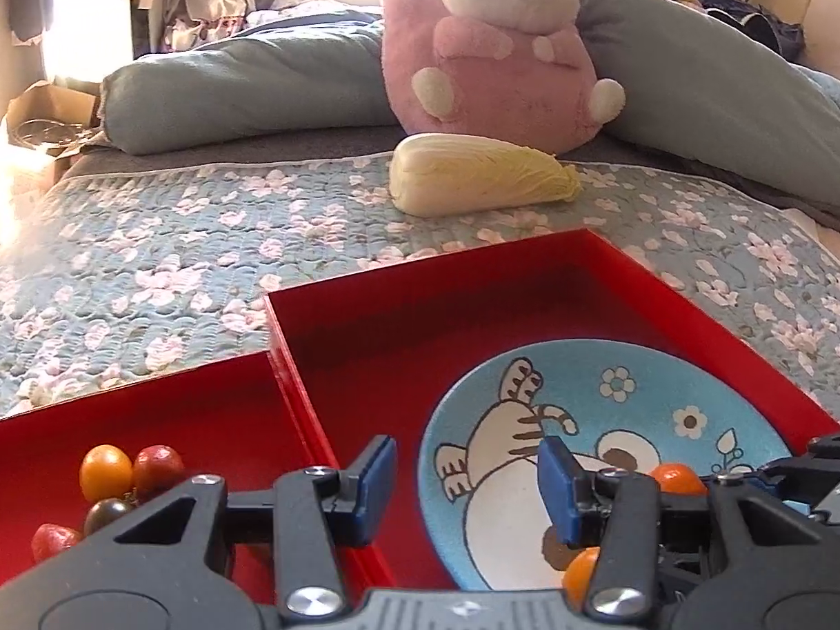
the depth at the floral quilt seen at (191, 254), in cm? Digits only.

41.2

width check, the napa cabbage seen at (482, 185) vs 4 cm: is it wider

yep

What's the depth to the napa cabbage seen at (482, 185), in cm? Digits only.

48.9

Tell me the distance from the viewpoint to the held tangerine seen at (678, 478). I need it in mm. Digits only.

218

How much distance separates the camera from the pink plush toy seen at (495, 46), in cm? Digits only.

56.7

